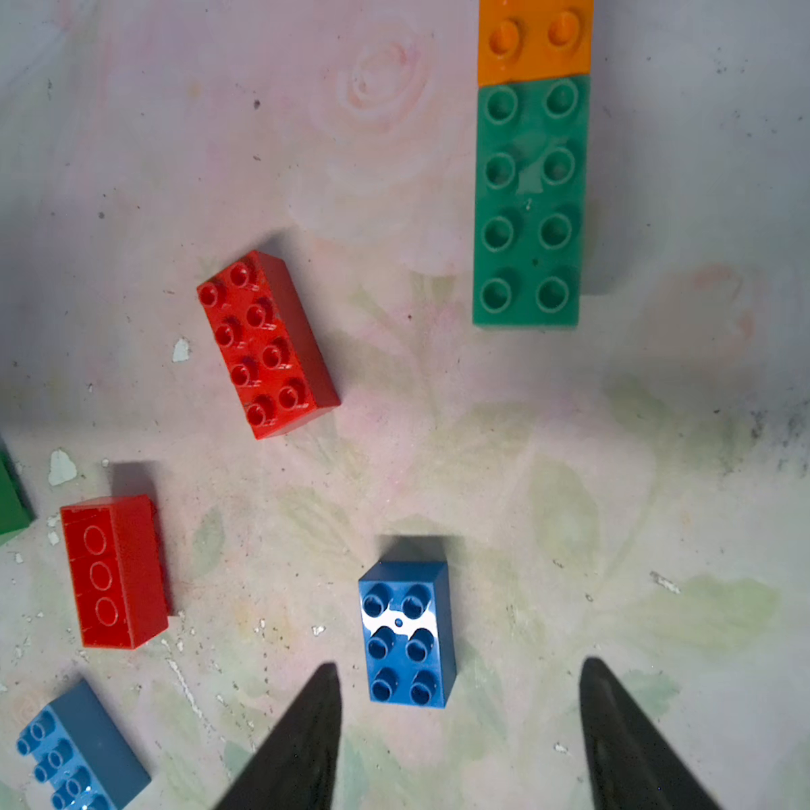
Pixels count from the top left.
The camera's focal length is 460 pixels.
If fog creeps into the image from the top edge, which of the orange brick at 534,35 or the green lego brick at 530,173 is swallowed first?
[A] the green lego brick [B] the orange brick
B
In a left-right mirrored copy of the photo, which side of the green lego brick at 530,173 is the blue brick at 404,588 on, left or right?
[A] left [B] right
B
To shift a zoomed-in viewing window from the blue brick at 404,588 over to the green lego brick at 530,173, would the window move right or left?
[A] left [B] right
B
